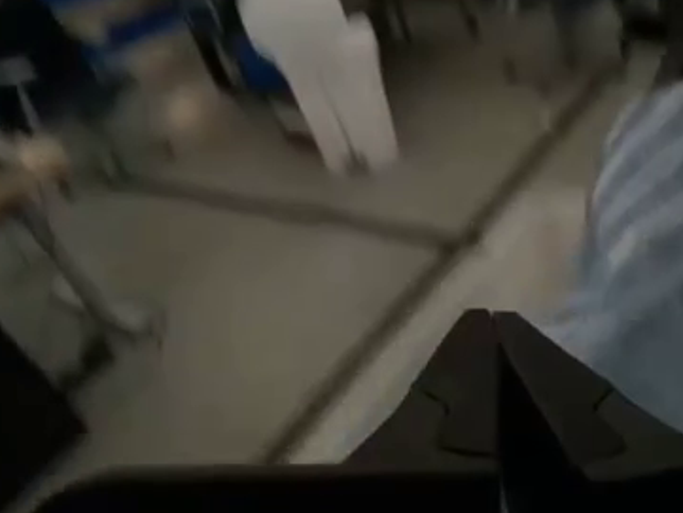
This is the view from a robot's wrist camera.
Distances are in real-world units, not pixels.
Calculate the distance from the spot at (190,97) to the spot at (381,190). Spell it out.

Seven feet

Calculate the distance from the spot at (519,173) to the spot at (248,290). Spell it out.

Four feet

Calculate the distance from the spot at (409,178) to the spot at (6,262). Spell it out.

Six feet

